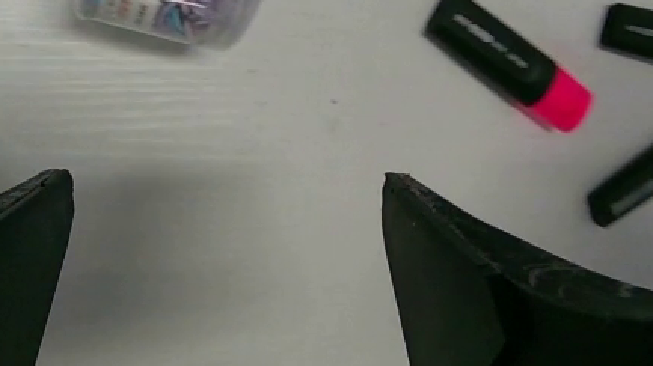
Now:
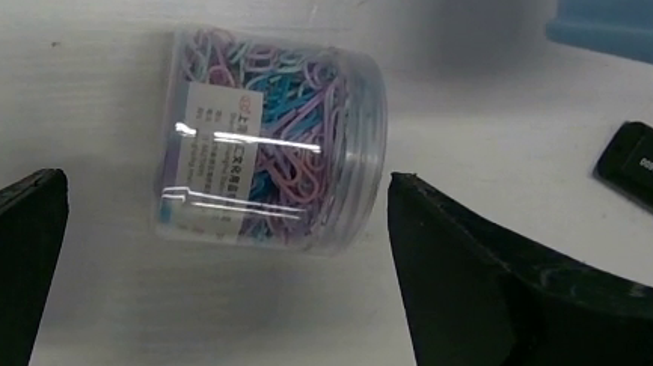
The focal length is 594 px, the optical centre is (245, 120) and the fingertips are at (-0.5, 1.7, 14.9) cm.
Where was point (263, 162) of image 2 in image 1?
out of view
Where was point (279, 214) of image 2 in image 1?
[188, 2]
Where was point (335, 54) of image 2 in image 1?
out of view
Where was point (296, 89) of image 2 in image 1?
out of view
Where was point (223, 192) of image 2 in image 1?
out of view
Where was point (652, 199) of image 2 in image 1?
[465, 50]
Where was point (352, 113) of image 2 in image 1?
out of view
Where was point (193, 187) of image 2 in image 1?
out of view
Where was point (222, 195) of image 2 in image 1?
out of view
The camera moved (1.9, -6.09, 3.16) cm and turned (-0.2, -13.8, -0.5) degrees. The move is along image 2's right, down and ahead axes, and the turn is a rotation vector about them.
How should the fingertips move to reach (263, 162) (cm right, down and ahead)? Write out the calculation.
Same point in image 1: out of view, so can't triangulate
Depth by eye ≈ 14.2 cm
Right of the camera = (x - centre x) · depth / focal length = (263 - 245) · 14.2 / 594 = 0.4 cm
Down from the camera = (y - centre y) · depth / focal length = (162 - 120) · 14.2 / 594 = 1.0 cm
From the fingertips = (right, down, depth) - fingertips = (0.4, 1.0, 14.2) - (-0.5, 1.7, 14.9) = (0.9, -0.7, -0.7) cm
Between the fingers? yes
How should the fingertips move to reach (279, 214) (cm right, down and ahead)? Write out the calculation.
Same point in image 1: (188, 2)
Lens distortion: small
Corrected for the turn = (188, 2) rotated by (0.2, 13.8, 0.5) degrees = (333, -1)
Parallax in y = -1 - 214 = -215 px
Pixels from centre = -1 - 120 = -121 px
Depth = (focal length · move down - pixels from centre · move ahead) / parallax = (594 · (-6.09) - (-121) · 3.16) / (-215) = (-3617.46 - (-382.36)) / (-215) = -3235.1 / (-215) = 15.0 cm
Right of the camera = (x - centre x) · depth / focal length = (279 - 245) · 15.0 / 594 = 0.9 cm
Down from the camera = (y - centre y) · depth / focal length = (214 - 120) · 15.0 / 594 = 2.4 cm
From the fingertips = (right, down, depth) - fingertips = (0.9, 2.4, 15.0) - (-0.5, 1.7, 14.9) = (1.4, 0.7, 0.1) cm
Between the fingers? yes
